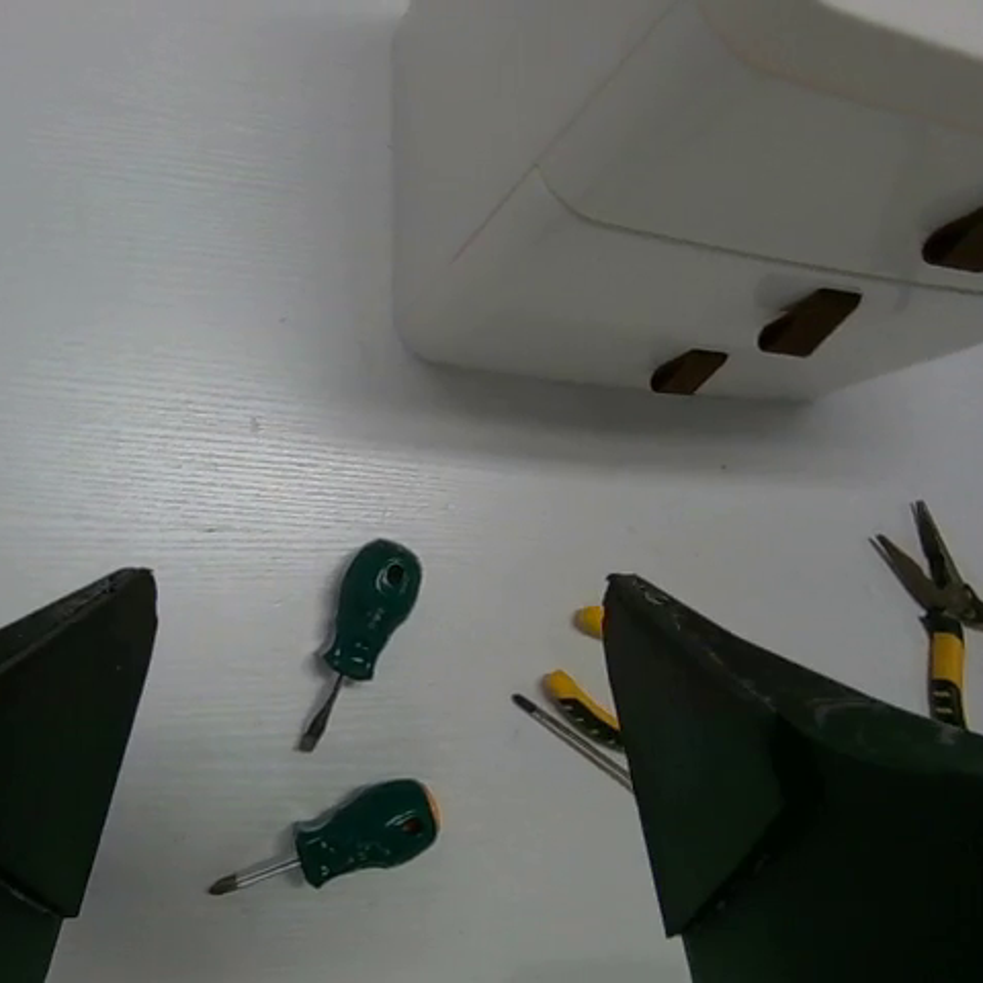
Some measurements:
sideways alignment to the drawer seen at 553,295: right 62 millimetres
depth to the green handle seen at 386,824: 333 millimetres
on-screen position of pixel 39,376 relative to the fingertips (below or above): above
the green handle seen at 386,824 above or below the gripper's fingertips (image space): below
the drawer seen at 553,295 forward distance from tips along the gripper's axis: 178 millimetres
